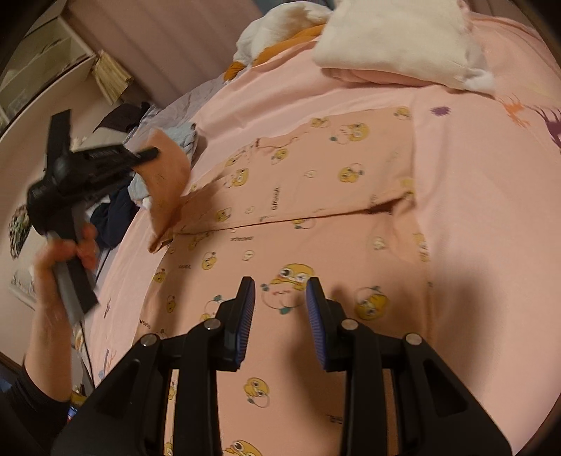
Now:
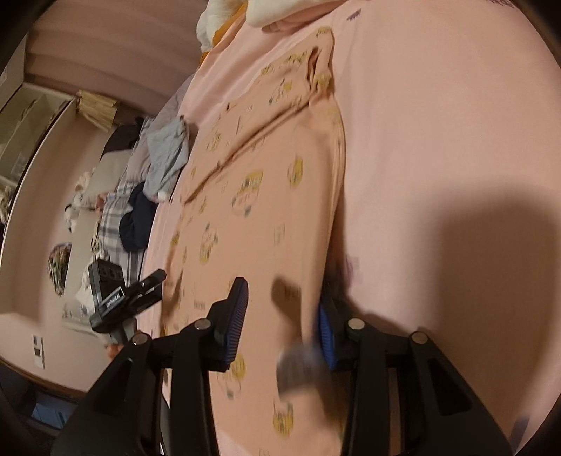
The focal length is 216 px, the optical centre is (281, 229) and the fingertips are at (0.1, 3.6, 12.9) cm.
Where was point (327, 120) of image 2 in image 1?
[414, 248]
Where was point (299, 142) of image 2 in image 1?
[373, 258]
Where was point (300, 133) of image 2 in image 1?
[375, 246]
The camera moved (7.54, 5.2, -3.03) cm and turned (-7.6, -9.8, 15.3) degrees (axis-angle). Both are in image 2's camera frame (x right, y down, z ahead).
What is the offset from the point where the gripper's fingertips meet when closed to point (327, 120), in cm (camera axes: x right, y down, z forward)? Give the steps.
Match in image 1: (414, 248)
Lens distortion: too large to triangulate
Depth by eye ≈ 13.7 cm
Right of the camera ≈ 3.3 cm
Down from the camera ≈ -7.8 cm
Offset = (right, down, depth) − fingertips = (3.3, -7.8, 13.7) − (0.1, 3.6, 12.9) = (3.2, -11.4, 0.8) cm
Would the fingertips close on that exact spot? no
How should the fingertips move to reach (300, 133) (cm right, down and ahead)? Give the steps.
Match in image 1: (375, 246)
Lens distortion: small
With the camera's turn undone = (375, 246) rotated by (7.6, 9.8, -15.3) degrees = (421, 184)
Shift in x = 421 − 300 = 121 px
Pixels from centre = 421 − 281 = 140 px
Depth = (focal length × move right − pixels from centre × move ahead) ÷ shift = (216 × 7.54 − 140 × (-3.03)) ÷ 121 = (1628.64 − (-424.2)) ÷ 121 = 2052.84 ÷ 121 = 17.0 cm
Right of the camera ≈ 1.6 cm
Down from the camera ≈ -8.1 cm
Offset = (right, down, depth) − fingertips = (1.6, -8.1, 17.0) − (0.1, 3.6, 12.9) = (1.5, -11.7, 4.1) cm
Would the fingertips close on that exact spot? no
